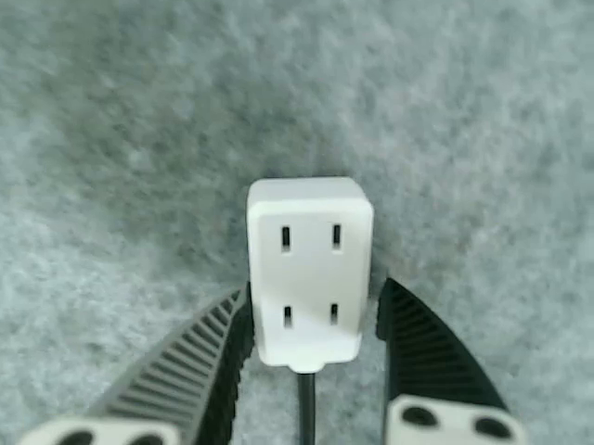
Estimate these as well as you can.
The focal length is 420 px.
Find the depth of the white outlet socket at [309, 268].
10.2 cm
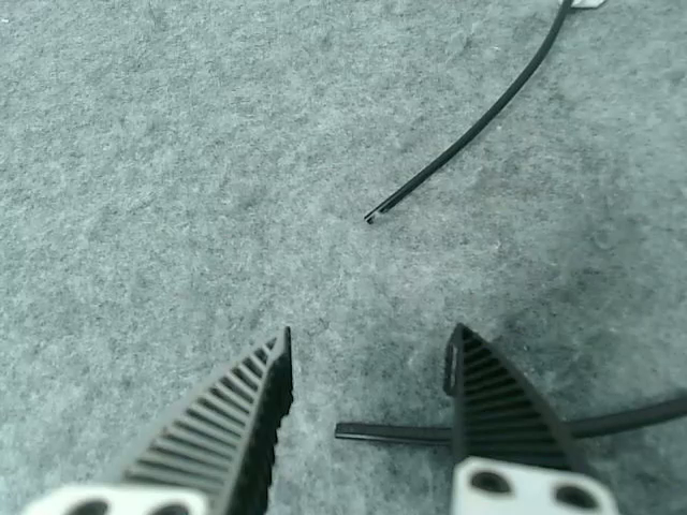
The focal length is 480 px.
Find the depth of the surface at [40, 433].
18.7 cm
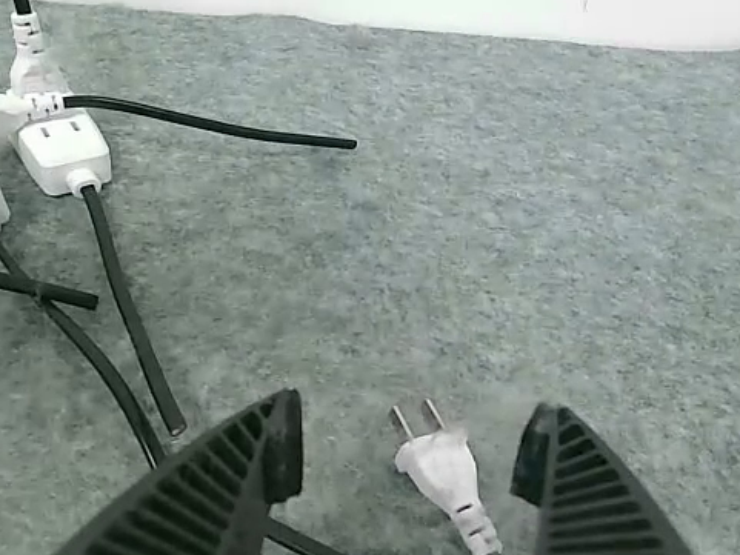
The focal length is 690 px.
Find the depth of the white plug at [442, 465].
19.9 cm
